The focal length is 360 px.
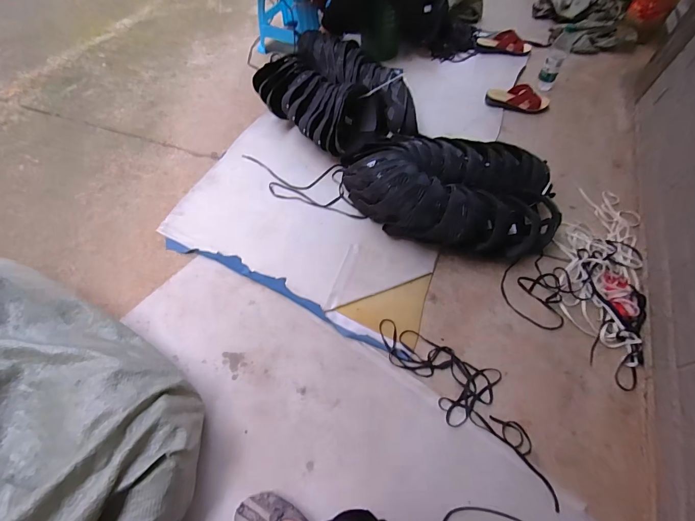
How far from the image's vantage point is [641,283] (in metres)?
0.993

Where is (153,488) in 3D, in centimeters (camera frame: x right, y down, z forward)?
(-30.6, 35.9, 56.5)

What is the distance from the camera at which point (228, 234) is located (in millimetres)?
1043

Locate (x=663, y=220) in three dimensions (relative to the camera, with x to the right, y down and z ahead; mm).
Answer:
(890, -111, 1009)

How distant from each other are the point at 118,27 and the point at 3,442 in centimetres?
193.2

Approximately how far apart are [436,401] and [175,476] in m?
0.519

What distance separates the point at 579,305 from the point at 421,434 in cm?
54.8

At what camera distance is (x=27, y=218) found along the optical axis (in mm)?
1096

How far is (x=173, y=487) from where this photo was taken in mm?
589

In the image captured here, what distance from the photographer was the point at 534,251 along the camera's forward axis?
3.300 ft

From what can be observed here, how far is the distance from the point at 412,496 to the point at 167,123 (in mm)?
1396

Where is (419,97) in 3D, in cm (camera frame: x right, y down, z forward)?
(29.1, -66.1, 145.2)

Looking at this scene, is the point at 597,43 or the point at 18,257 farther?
the point at 597,43

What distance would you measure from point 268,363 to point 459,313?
0.492m

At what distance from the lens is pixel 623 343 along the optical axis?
0.888m

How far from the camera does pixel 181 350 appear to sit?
0.841m

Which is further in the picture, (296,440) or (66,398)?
(296,440)

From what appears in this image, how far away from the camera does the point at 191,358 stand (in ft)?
2.724

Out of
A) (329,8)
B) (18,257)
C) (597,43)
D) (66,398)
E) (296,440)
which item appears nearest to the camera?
(66,398)

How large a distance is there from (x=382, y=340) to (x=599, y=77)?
1.581m

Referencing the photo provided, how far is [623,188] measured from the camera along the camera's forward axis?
4.012ft

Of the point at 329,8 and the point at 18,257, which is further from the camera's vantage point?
the point at 329,8

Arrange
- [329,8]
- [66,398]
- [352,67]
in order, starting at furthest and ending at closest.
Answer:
[329,8], [352,67], [66,398]
